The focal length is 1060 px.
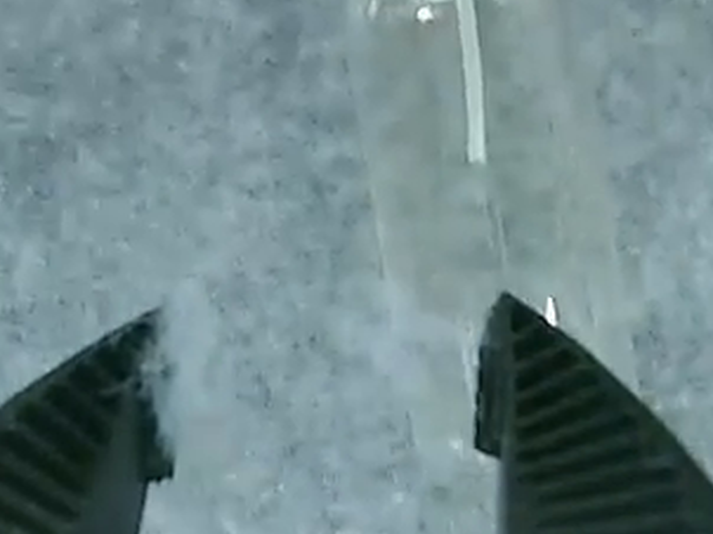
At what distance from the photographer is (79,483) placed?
0.102 metres

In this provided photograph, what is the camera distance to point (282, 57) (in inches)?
8.62

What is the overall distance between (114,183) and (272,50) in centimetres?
4.5

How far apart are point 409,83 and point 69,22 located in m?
0.073

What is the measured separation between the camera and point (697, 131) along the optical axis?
21.9 cm

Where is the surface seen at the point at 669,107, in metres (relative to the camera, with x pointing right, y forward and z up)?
(0.061, 0.218, 0.032)

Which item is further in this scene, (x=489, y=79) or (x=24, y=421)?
(x=489, y=79)

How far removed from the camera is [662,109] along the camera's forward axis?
21.8cm

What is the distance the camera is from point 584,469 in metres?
0.103

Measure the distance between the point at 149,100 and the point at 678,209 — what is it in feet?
0.360

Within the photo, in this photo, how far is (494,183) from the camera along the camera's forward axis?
223mm

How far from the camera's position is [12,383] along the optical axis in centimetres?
23.8

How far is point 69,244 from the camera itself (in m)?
0.231

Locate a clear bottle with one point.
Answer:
(473, 171)

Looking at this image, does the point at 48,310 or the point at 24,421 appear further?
the point at 48,310

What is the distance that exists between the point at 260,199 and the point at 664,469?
137 millimetres

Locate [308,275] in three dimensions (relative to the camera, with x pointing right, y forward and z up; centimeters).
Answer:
(-1.0, 22.9, -0.2)
